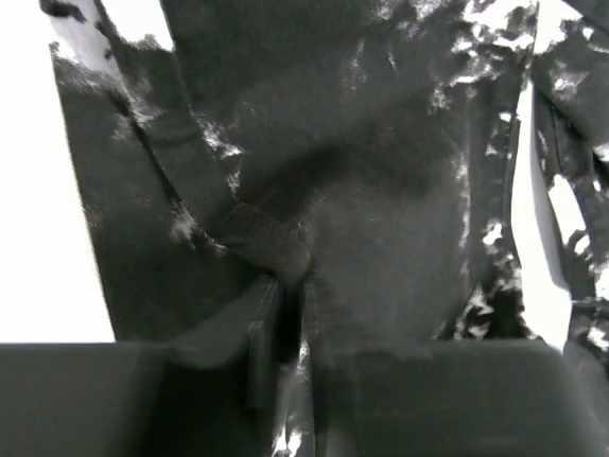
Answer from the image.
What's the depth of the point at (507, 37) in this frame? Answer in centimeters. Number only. 18.1
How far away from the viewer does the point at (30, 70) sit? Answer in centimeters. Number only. 12.0
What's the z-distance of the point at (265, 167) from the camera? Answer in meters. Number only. 0.155
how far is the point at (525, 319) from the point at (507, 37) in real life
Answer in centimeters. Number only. 14.9
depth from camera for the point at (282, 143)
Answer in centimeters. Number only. 15.5
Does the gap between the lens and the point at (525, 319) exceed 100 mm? Yes.
